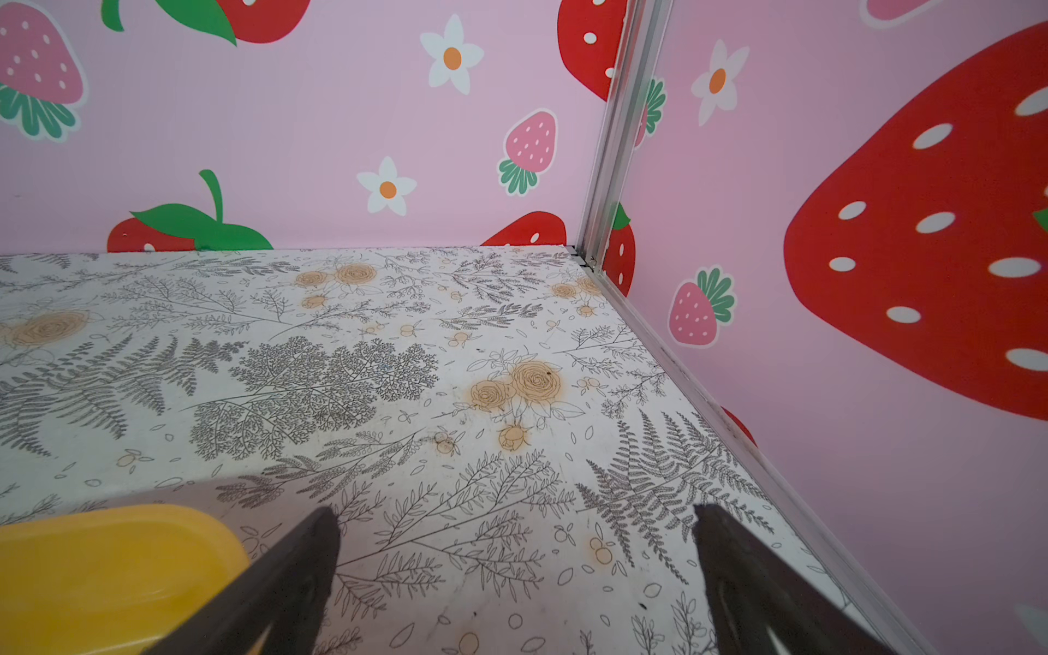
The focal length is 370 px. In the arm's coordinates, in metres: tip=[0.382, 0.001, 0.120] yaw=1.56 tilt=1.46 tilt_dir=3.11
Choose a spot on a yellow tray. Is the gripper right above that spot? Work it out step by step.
Yellow tray: pixel (107, 576)
Going straight down, the gripper lands: below the image
Error right in the image ≈ -0.143 m
Error up in the image ≈ 0.014 m
Image right, in the arm's axes = (cos(yaw), sin(yaw)) = (cos(1.56), sin(1.56)) = (0.011, 1.000)
Image up, in the arm's axes = (-sin(yaw), cos(yaw)) = (-1.000, 0.011)
Move = error right × image right + error up × image up = -0.143 × (0.011, 1.000) + 0.014 × (-1.000, 0.011) = (-0.016, -0.143) m
Target = tip + move = (0.382, 0.001) + (-0.016, -0.143) = (0.366, -0.142) m
Length of the move = √((-0.016)² + (-0.143)²) = 0.144 m
Lined up (within 0.02 m)? 0.144 ≥ 0.02, so no
